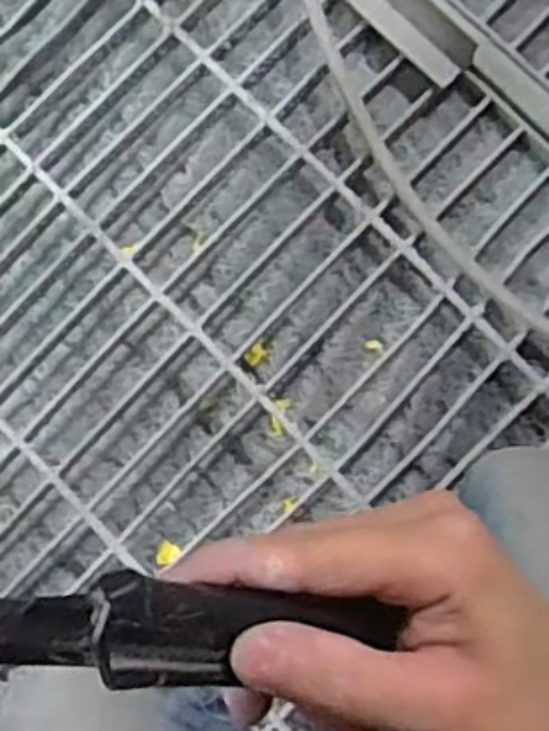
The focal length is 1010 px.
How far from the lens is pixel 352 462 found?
96.3cm

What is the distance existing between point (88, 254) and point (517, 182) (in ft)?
1.381

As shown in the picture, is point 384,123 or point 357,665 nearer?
point 357,665

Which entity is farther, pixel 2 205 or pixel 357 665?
pixel 2 205

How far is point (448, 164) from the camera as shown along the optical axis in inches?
36.96

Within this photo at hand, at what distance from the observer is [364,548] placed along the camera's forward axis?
0.287 m

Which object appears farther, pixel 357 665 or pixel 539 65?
pixel 539 65

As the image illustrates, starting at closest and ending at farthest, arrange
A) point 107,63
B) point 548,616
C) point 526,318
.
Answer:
point 548,616 → point 526,318 → point 107,63

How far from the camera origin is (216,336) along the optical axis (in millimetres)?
977

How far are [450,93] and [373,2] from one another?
111 millimetres

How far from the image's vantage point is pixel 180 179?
991 mm

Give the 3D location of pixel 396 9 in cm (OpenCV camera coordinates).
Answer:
(11.3, -32.9, 93.3)

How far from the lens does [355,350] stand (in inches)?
38.04

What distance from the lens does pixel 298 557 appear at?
0.941 ft

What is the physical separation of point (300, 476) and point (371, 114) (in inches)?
13.76

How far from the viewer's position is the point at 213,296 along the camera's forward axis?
0.990 metres

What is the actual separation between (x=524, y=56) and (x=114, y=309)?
461mm

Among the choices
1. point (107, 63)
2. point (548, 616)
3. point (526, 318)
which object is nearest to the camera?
point (548, 616)

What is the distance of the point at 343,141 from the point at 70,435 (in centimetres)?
39.7

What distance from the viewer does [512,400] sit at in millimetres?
925

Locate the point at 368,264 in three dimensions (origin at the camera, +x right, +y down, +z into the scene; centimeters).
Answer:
(8.8, -9.4, 94.1)

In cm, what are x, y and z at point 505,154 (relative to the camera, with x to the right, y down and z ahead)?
(21.5, -19.7, 93.5)

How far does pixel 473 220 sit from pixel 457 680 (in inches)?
28.34
